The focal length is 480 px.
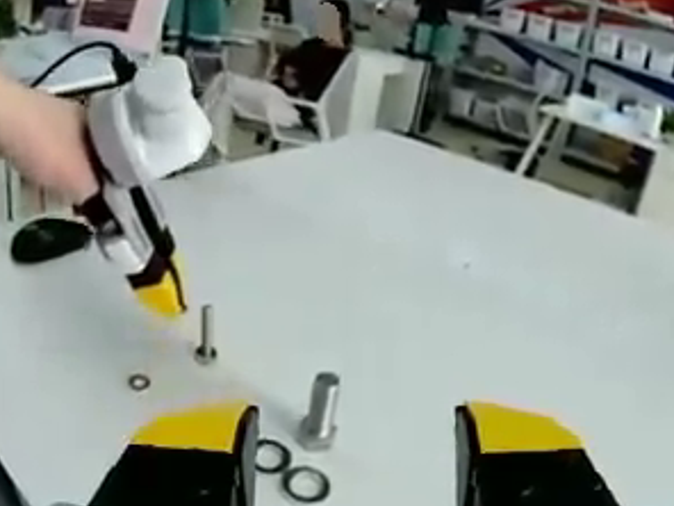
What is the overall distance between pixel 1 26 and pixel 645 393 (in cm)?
347.8

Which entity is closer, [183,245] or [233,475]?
[233,475]

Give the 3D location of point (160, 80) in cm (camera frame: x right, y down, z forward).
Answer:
(-11.0, -10.4, 27.0)

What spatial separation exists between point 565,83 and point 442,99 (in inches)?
57.57

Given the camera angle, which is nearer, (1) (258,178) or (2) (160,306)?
(2) (160,306)

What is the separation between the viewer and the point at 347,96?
11.330ft

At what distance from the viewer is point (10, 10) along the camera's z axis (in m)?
2.333

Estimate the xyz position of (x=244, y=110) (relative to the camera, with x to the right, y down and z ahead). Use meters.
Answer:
(-0.511, -0.779, 2.537)

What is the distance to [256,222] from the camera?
0.690 m

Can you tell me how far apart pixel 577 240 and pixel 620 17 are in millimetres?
4693

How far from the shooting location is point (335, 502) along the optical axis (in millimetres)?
310

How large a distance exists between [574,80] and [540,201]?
173.67 inches

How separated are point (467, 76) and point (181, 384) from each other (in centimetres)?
508.3

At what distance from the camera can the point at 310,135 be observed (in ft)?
8.452

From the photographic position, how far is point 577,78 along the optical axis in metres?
4.456

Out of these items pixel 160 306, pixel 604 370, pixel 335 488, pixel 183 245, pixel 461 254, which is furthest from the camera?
pixel 461 254

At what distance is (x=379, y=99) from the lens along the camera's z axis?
3.785m

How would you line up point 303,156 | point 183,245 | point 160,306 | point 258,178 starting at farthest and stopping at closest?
point 303,156 → point 258,178 → point 183,245 → point 160,306

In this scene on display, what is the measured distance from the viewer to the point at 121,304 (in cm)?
46.6

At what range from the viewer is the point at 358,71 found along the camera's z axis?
11.522 ft

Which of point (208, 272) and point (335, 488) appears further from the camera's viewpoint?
point (208, 272)

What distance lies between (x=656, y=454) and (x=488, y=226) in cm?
51.7

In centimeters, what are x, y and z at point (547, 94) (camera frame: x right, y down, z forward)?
(226.9, -164.2, 459.5)
